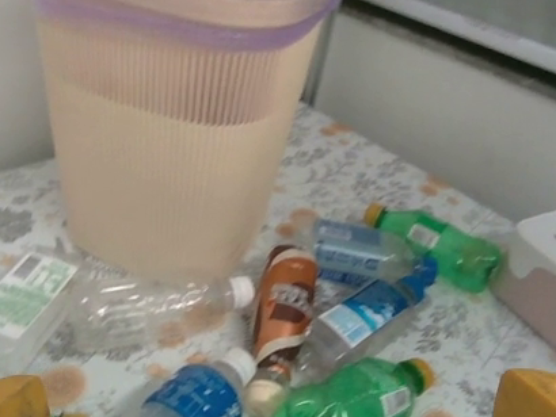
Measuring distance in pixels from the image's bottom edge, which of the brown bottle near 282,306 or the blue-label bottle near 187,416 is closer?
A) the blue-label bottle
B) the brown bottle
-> A
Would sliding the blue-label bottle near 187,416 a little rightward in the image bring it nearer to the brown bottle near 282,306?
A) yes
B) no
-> A
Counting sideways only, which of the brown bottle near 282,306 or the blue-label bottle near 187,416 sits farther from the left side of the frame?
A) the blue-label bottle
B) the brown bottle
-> B
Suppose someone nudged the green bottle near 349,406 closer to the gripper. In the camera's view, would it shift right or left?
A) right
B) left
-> B
